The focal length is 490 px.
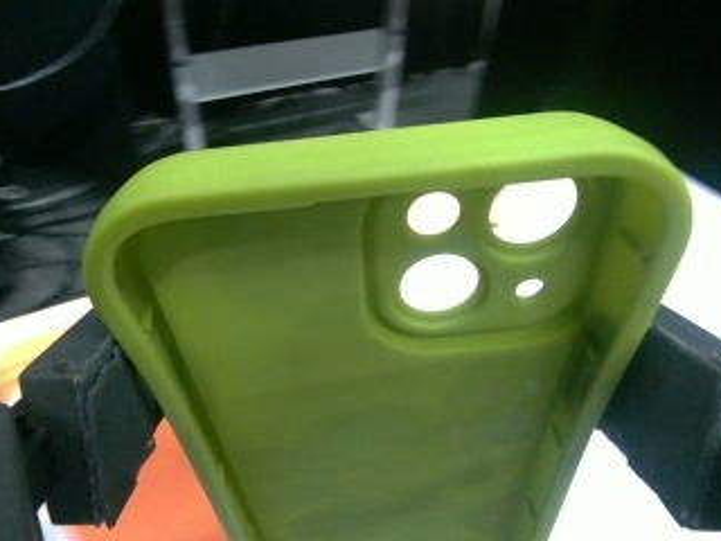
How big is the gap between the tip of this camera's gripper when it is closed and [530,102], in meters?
1.723

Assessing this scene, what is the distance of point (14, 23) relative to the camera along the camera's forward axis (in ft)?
3.523

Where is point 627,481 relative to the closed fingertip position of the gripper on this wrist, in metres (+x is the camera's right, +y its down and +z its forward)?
(0.164, 0.124, 0.200)

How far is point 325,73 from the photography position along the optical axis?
1.777 m

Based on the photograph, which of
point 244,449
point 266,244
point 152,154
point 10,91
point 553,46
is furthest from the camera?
point 152,154

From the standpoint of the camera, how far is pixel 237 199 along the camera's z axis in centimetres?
5.3

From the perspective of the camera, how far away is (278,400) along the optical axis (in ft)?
0.268

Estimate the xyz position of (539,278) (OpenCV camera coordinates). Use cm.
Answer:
(2.5, 0.1, 7.0)

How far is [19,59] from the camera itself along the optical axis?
1124 mm

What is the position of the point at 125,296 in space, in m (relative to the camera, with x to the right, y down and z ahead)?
(-0.029, 0.003, 0.059)

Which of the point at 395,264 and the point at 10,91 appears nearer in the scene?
the point at 395,264

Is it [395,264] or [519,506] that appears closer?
[395,264]

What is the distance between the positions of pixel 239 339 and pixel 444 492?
0.191 feet

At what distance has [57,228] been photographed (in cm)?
140.7

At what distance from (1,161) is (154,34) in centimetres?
62.0

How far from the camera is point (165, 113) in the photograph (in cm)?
175.6

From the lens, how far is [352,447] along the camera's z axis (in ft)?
0.299

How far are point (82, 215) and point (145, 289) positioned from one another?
164.2 cm

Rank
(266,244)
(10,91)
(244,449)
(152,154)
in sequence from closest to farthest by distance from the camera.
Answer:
(266,244) → (244,449) → (10,91) → (152,154)

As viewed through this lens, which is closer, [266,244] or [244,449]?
[266,244]

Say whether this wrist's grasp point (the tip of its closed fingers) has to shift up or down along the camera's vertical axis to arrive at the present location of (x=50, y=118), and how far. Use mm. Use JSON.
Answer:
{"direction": "up", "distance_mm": 417}

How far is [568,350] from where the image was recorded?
0.253 feet

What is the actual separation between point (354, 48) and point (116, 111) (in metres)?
0.879

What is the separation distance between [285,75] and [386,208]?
71.14 inches

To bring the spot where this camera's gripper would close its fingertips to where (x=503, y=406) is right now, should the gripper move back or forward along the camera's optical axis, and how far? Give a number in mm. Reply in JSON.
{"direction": "back", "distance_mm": 29}

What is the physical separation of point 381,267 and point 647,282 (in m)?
0.033

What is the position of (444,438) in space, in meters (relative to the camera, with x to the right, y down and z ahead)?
(0.015, 0.031, 0.090)
